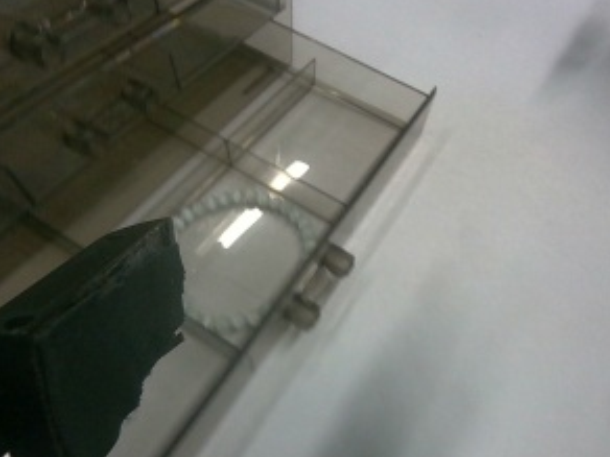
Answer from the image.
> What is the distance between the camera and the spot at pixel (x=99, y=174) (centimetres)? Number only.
21.4
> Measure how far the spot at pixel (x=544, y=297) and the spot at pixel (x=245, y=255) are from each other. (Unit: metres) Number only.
0.128
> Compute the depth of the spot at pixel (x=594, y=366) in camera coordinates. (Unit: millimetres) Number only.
167
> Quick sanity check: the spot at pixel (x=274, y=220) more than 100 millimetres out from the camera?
Yep.
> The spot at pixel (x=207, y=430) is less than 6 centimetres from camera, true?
Nope.
